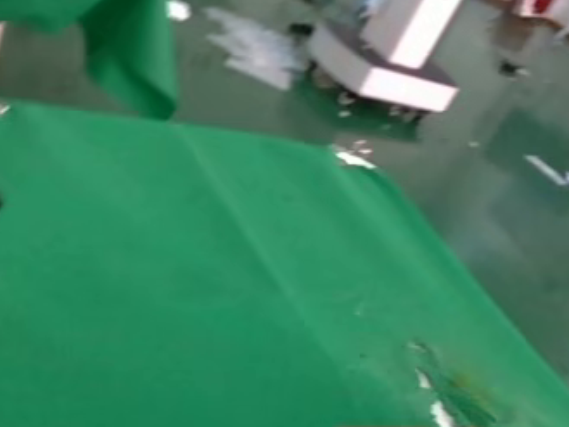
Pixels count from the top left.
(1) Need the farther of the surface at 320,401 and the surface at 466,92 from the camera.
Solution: The surface at 466,92 is further away.
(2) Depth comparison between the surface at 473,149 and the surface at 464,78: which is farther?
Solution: The surface at 464,78 is further.
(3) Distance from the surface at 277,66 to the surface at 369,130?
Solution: 0.54 m or so.
